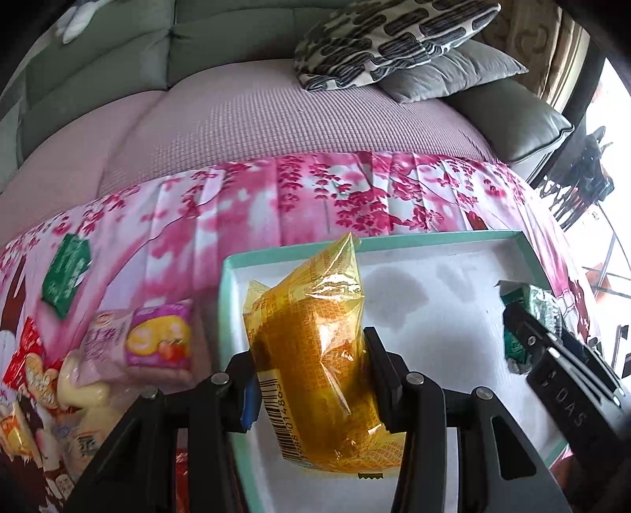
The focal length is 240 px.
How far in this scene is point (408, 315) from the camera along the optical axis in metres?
0.165

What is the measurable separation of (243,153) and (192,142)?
0.081m

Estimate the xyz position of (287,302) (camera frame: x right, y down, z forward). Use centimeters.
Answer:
(-0.9, 1.1, 8.5)

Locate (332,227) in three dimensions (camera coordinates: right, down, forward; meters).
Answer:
(0.015, -0.037, 0.199)

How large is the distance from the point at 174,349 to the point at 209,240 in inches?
3.84

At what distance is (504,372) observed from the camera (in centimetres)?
14.3

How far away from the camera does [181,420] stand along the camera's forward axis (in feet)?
0.200

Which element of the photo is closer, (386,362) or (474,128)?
(386,362)

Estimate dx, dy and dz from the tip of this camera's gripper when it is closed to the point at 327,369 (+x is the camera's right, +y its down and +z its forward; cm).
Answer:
(0.5, 0.0, -4.9)

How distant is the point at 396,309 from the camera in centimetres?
16.6

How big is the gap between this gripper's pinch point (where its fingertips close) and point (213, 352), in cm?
6.8

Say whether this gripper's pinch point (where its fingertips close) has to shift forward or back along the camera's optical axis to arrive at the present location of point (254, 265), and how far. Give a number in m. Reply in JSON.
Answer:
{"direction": "forward", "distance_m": 0.023}

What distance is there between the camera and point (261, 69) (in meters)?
0.397

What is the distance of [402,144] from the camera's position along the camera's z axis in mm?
285

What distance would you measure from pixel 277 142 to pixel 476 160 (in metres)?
0.316

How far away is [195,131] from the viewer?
0.261m

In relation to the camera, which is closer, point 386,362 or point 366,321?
point 386,362

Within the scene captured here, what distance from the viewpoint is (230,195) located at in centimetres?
20.9

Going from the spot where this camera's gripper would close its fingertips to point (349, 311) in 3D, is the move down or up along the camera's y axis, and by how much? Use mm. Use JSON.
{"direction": "up", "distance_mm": 20}

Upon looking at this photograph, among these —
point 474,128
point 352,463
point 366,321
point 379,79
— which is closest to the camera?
point 352,463

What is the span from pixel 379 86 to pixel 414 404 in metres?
0.493

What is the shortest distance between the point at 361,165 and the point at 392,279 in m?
0.144

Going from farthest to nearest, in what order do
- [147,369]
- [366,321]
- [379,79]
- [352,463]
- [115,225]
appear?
[379,79] → [115,225] → [366,321] → [147,369] → [352,463]

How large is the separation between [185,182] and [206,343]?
0.176 metres

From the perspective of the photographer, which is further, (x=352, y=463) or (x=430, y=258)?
(x=430, y=258)

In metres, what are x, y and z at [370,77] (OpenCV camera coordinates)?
(0.097, -0.333, 0.310)

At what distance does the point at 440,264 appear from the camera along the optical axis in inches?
7.47
